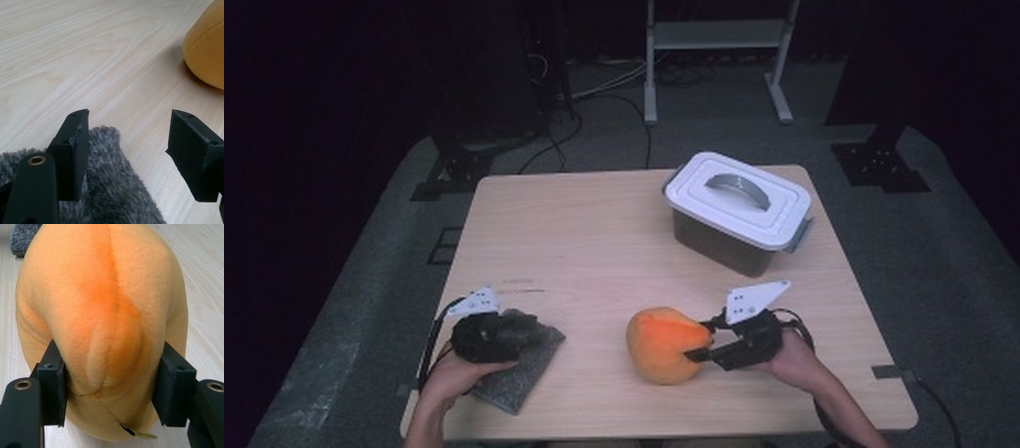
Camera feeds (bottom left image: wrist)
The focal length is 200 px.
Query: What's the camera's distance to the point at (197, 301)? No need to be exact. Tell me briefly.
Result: Roughly 25 centimeters.
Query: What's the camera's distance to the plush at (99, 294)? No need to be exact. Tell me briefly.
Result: Roughly 7 centimeters.
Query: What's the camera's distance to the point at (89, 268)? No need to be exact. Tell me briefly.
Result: Roughly 7 centimeters.
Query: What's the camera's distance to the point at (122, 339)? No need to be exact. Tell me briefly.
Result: Roughly 7 centimeters.
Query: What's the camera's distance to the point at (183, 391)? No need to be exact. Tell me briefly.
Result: Roughly 8 centimeters.
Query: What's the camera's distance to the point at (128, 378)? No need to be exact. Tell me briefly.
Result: Roughly 8 centimeters.
